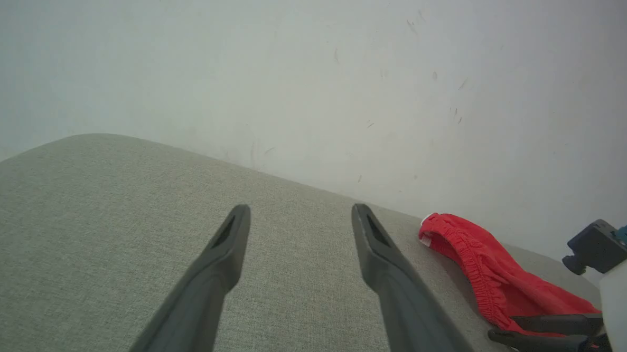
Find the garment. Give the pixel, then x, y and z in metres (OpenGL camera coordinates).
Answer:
(480,266), at (0.186, -0.101, -0.289)

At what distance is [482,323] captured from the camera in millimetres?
284

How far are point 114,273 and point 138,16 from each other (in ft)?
1.671

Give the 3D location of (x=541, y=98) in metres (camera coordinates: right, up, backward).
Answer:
(0.476, 0.163, -0.534)

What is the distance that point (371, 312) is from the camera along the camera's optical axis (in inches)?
9.87

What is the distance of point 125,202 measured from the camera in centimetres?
28.8

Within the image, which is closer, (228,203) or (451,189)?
(228,203)

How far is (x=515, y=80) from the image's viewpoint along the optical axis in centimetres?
51.9

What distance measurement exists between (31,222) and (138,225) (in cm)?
9.2

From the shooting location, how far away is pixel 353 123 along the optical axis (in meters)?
0.570

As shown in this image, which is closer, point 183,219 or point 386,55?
point 183,219

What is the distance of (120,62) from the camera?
0.523 metres

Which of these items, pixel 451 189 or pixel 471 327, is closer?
pixel 471 327

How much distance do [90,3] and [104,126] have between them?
255 millimetres

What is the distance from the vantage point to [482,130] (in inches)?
22.39

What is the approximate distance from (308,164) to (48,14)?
2.027 ft

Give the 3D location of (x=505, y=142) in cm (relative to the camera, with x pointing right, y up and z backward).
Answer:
(42.8, 7.6, -57.9)

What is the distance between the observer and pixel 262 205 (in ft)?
1.175
